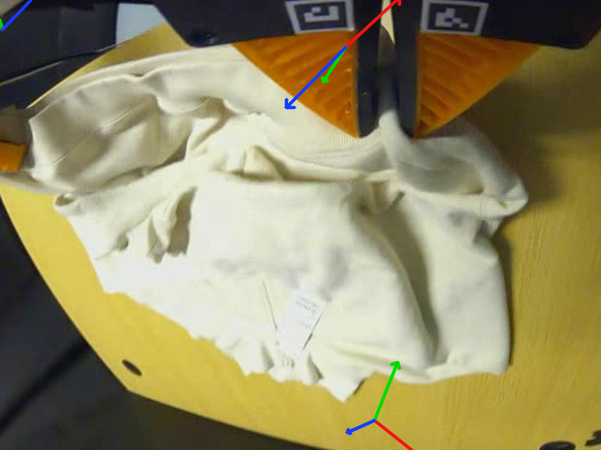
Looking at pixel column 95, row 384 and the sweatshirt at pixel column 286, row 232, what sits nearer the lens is the sweatshirt at pixel column 286, row 232.
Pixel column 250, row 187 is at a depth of 27.1 centimeters.
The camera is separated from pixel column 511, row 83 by 20.9 centimeters.
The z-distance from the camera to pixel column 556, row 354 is 28.8 centimeters.
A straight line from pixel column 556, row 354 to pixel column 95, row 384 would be 99.7 centimeters long.
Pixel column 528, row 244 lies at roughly 25.6 centimeters from the camera.
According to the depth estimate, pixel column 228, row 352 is 48.0 centimeters from the camera.
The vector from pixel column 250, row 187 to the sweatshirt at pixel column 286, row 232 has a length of 4.8 centimeters.
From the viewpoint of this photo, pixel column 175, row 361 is 60.9 centimeters away.
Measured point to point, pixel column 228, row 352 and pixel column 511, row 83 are 46.9 centimeters apart.
